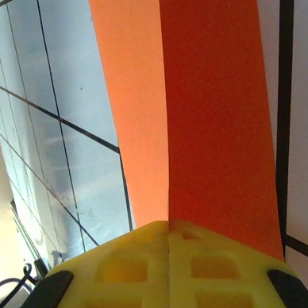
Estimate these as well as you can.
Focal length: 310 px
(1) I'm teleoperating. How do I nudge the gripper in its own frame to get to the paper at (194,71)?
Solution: right by 0.7 cm, up by 4.6 cm, forward by 1.8 cm
